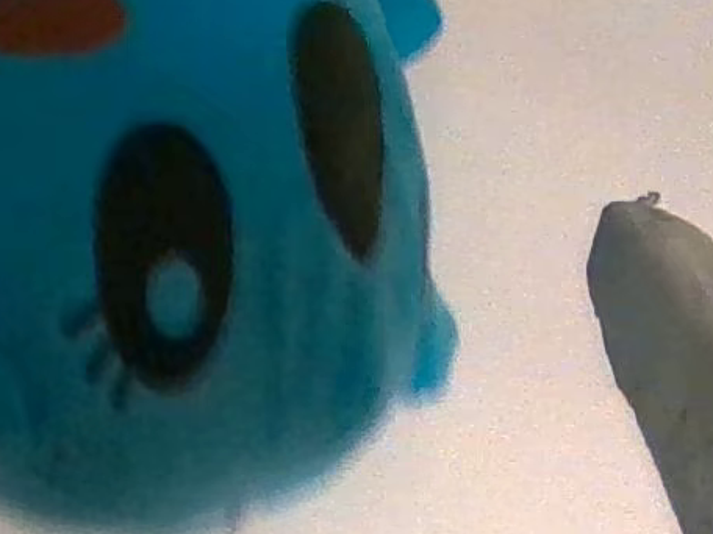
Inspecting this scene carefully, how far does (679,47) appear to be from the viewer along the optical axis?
0.969ft

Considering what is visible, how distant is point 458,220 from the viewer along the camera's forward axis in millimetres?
252

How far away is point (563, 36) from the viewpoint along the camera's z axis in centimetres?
27.8

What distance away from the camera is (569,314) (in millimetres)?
260

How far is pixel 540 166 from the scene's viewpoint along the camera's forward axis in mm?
266

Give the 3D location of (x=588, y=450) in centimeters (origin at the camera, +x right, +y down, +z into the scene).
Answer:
(5.2, 4.3, 25.6)

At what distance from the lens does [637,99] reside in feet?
0.93

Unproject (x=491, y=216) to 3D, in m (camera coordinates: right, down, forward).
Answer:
(0.031, -0.012, 0.257)

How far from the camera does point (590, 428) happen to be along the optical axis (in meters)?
0.26

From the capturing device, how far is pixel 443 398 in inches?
9.46

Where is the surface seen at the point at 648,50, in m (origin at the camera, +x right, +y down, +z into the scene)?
(0.074, -0.058, 0.290)

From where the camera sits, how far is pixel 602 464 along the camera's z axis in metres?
0.26
